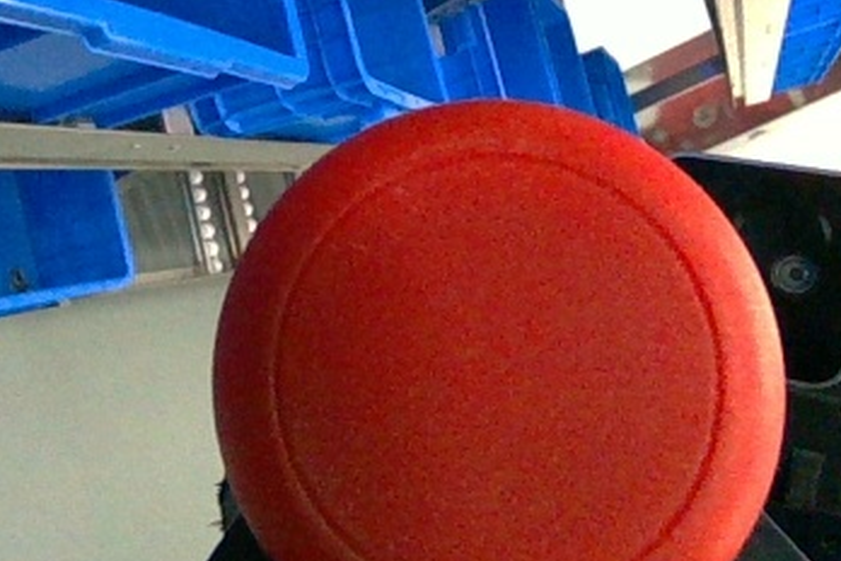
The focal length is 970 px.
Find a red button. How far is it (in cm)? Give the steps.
Position in the image: (499, 383)
Edges: (216, 388), (784, 388)
Apparent size = 784 − 216 = 568 px
Physical size ≈ 3.9 cm
Depth = focal length × physical size ÷ apparent size = 970 × 3.9 ÷ 568 = 6.7 cm
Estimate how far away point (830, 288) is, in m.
0.22
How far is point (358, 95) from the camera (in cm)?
78.5
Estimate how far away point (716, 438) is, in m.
0.06
